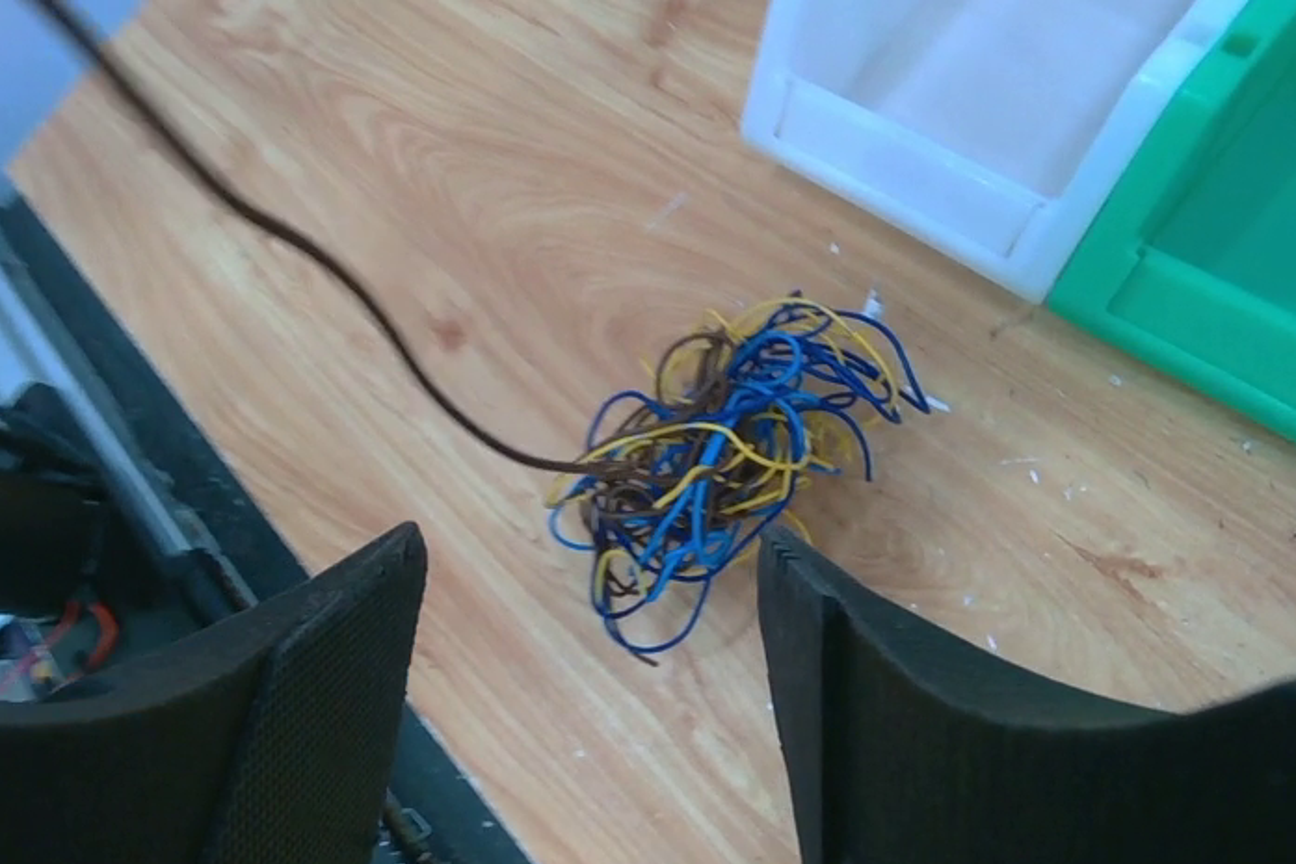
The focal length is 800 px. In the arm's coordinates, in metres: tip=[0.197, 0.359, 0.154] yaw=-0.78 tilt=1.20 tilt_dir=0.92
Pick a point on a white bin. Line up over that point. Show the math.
White bin: pixel (964, 110)
Where the gripper would land: (740, 616)
Gap right in the image ≈ 0.094 m
Gap up in the image ≈ 0.179 m
Image right, in the arm's axes = (cos(yaw), sin(yaw)) = (cos(-0.78), sin(-0.78)) = (0.711, -0.703)
Image up, in the arm's axes = (-sin(yaw), cos(yaw)) = (0.703, 0.711)
Move = gap right · image right + gap up · image up = 0.094 · (0.711, -0.703) + 0.179 · (0.703, 0.711) = (0.193, 0.061) m
Goal = tip + move = (0.197, 0.359) + (0.193, 0.061) = (0.390, 0.420) m
Distance to move = √(0.193² + 0.061²) = 0.202 m
Lined up to begin with (within 0.02 m)? 0.202 ≥ 0.02, so no
